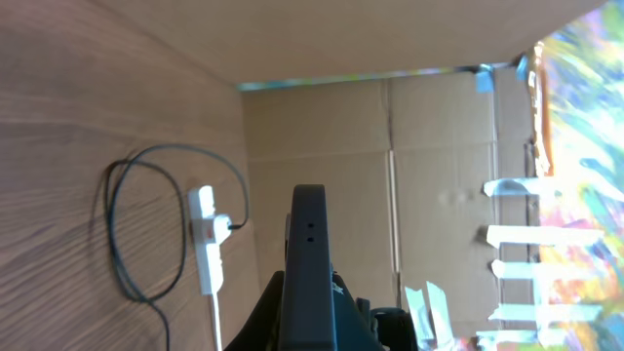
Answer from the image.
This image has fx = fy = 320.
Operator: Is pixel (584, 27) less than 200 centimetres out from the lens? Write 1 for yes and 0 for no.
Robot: 1
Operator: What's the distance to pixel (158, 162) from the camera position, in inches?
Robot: Approx. 19 inches.
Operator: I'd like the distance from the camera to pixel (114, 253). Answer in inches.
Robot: Approx. 15 inches.
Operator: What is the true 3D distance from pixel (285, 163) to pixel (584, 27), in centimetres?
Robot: Approx. 92 centimetres.
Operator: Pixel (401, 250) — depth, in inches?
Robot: Approx. 38 inches.
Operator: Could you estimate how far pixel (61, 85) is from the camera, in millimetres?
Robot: Approx. 328 millimetres.
